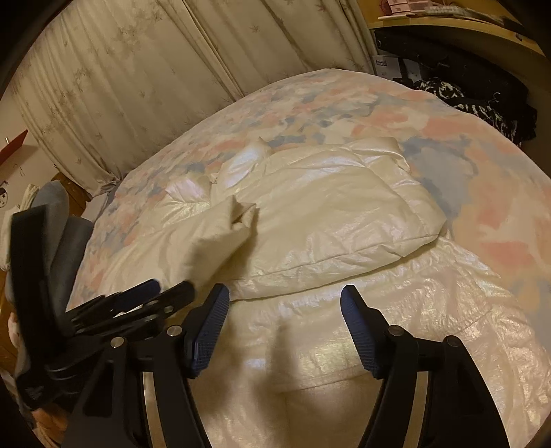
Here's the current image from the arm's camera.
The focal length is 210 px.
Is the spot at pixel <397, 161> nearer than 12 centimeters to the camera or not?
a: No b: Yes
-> a
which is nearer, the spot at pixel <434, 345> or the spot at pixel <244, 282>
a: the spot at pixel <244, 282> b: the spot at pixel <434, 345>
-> b
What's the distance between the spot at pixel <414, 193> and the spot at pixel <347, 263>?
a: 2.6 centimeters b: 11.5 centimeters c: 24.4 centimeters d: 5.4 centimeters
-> b
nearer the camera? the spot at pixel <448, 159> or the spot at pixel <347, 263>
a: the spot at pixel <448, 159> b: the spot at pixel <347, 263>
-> b
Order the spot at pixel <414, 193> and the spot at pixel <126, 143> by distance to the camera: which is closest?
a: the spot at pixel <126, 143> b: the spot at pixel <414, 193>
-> b
